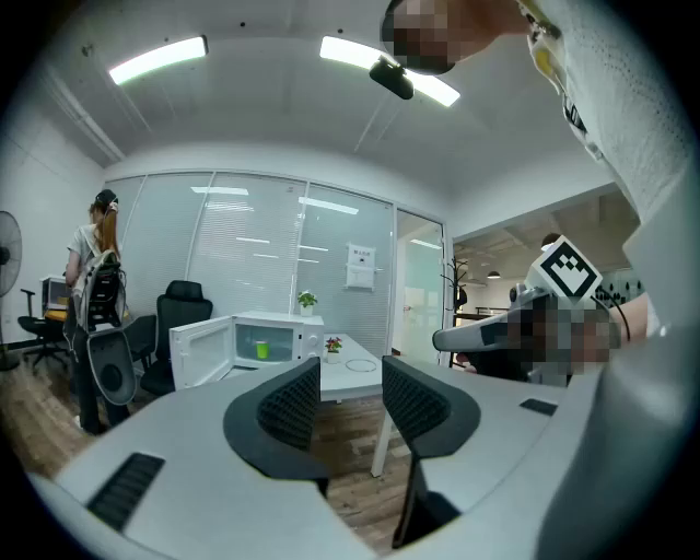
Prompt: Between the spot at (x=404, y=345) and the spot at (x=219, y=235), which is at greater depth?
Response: It would be the spot at (x=404, y=345).

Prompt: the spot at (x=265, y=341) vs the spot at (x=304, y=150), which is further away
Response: That would be the spot at (x=304, y=150).

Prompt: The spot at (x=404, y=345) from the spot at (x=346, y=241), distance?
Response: Around 1.46 metres.

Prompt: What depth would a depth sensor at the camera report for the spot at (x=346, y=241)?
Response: Roughly 1.83 metres from the viewpoint.

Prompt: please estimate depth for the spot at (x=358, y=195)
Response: Roughly 1.92 metres from the viewpoint.

